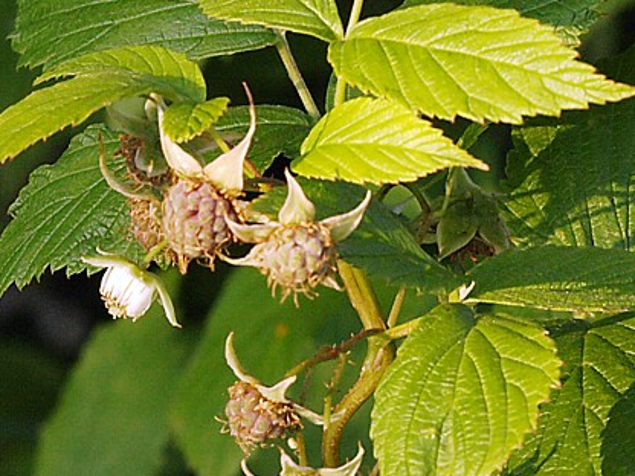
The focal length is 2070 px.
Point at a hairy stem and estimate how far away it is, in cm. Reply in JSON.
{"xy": [296, 77], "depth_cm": 27.0}
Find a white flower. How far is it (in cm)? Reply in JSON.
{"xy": [130, 289], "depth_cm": 26.3}
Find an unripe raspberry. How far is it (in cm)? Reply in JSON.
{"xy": [296, 257], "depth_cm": 23.6}
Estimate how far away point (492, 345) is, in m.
0.245
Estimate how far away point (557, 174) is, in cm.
28.4
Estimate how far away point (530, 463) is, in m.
0.259
